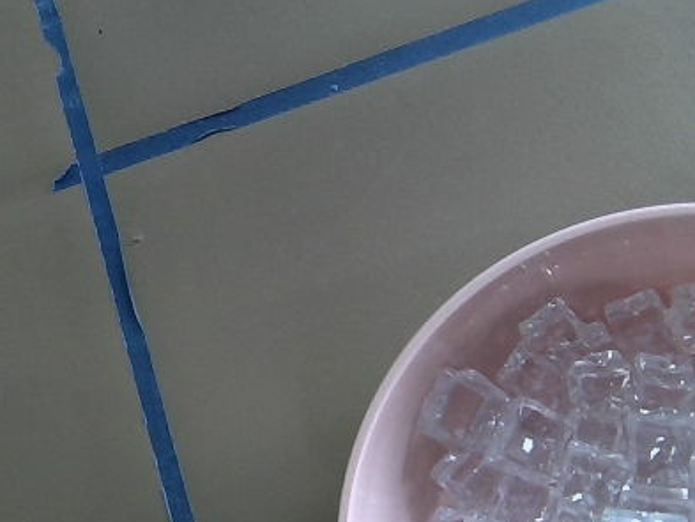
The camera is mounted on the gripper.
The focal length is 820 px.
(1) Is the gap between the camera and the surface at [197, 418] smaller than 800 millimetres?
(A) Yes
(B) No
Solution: A
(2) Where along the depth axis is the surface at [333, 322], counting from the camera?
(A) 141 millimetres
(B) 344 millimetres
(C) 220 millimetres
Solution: B
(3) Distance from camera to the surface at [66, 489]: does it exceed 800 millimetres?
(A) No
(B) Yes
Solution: A
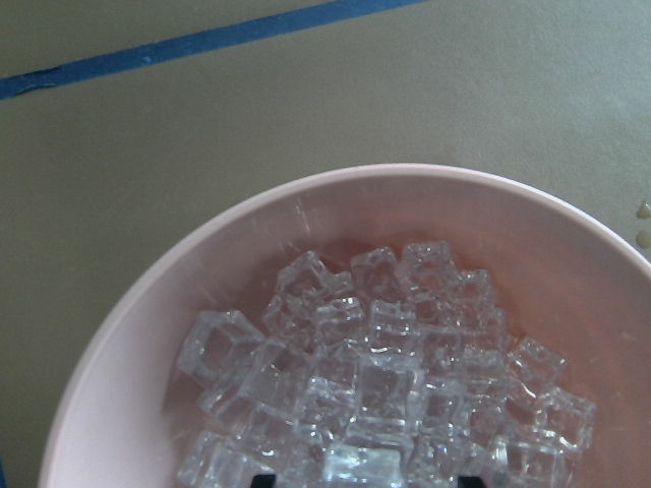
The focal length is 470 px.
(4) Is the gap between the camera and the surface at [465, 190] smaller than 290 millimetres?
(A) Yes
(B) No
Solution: A
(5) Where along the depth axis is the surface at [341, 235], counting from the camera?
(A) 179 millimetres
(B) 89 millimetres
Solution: A
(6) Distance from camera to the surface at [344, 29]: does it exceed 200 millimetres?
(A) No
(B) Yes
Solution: B
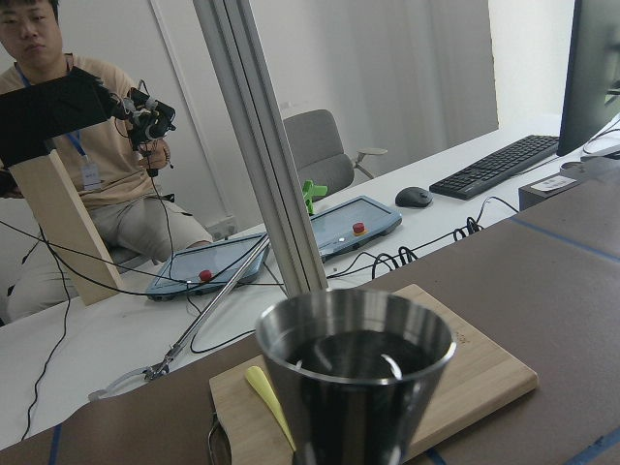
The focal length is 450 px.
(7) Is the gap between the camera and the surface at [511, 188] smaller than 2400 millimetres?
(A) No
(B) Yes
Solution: B
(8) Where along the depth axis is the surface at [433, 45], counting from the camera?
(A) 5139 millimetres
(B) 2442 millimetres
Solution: B
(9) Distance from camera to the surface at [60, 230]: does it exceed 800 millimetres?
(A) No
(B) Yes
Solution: B
